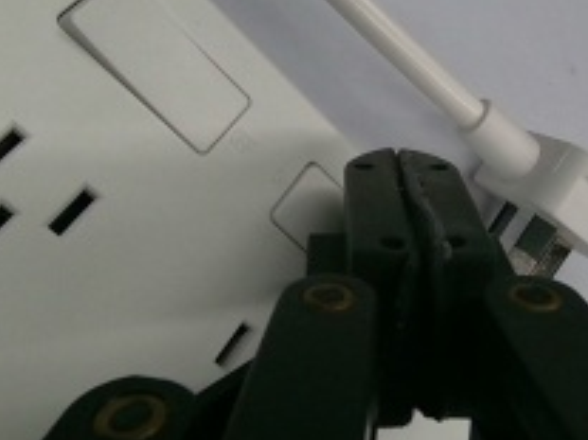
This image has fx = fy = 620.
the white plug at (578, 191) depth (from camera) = 12.5 cm
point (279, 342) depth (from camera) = 6.6 cm
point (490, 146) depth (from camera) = 13.1 cm
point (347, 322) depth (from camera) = 6.9 cm
